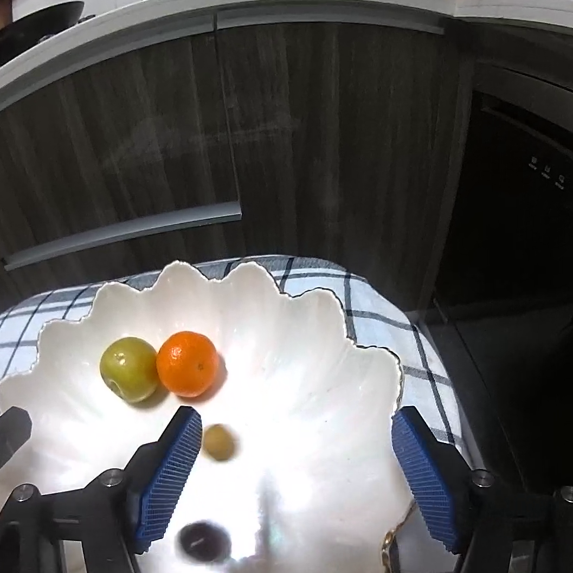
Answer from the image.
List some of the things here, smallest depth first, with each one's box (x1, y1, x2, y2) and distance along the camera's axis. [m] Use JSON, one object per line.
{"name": "small brown round fruit", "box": [202, 424, 236, 462], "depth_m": 0.204}
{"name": "green round fruit", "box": [100, 337, 159, 404], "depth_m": 0.208}

